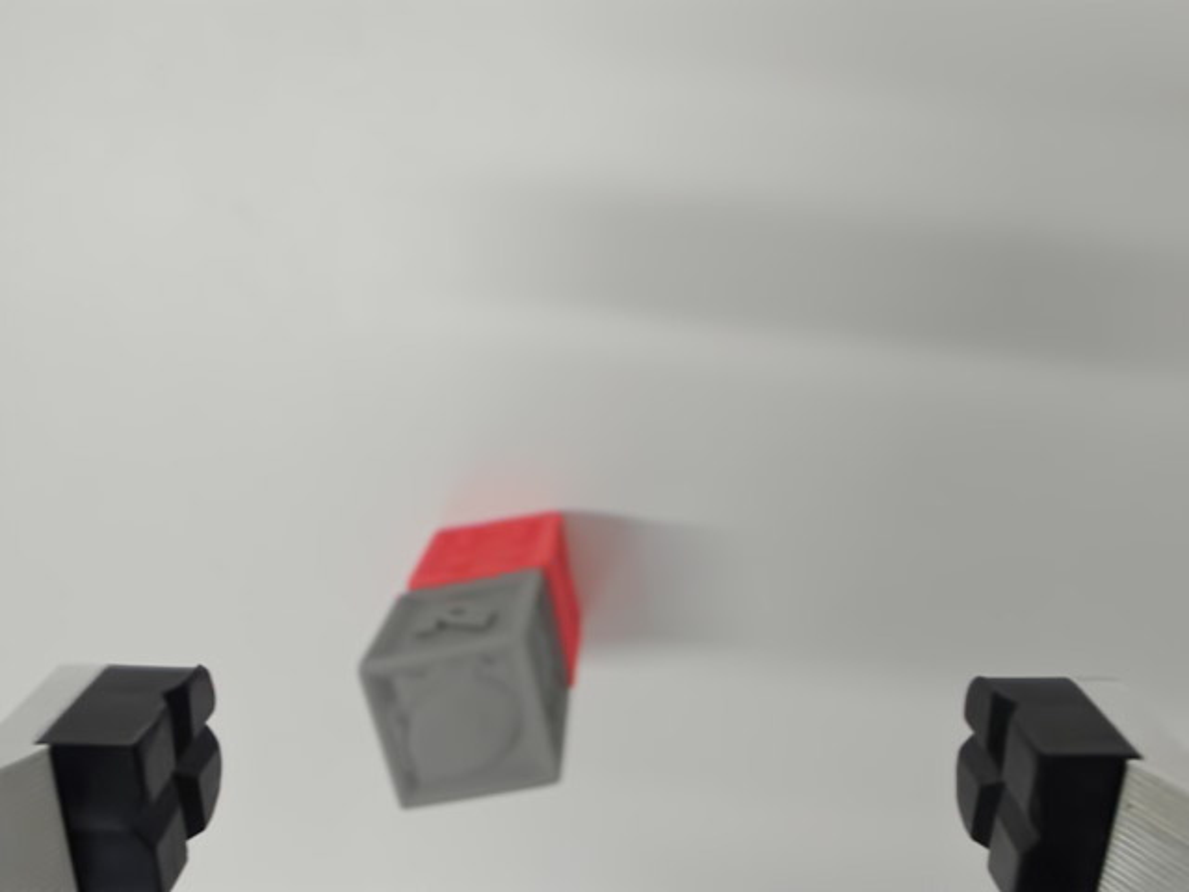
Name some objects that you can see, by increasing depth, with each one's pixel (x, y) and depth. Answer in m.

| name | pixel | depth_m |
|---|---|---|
| gray cube | [465, 686] | 0.296 |
| red cube | [469, 552] | 0.367 |

